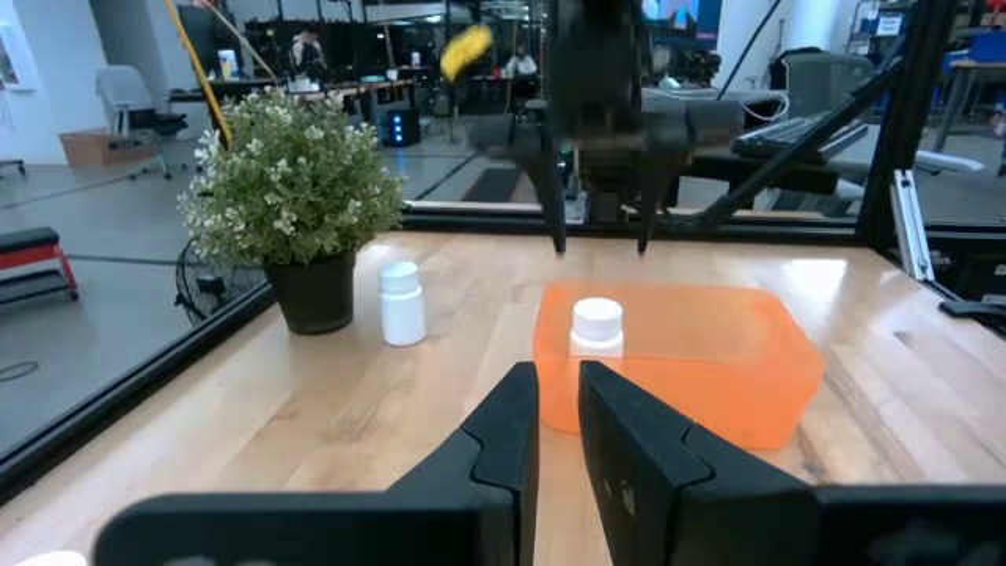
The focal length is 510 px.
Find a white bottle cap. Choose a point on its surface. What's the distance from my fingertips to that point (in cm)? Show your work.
Where the fingertips would meet: pixel (554, 378), depth ≈ 11.0 cm
White bottle cap: pixel (400, 274), depth ≈ 44.4 cm
Forward = object depth - fingertip depth = 44.4 - 11.0 = 33.4 cm
Right of the fingertips ≈ -10.4 cm
Down from the fingertips ≈ -3.2 cm
Distance = sqrt(forward^2 + right^2 + down^2) = sqrt(33.4^2 + (-10.4)^2 + (-3.2)^2) = 35.1 cm
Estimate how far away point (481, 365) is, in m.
0.432
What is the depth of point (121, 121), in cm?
392.6
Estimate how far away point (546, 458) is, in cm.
33.3
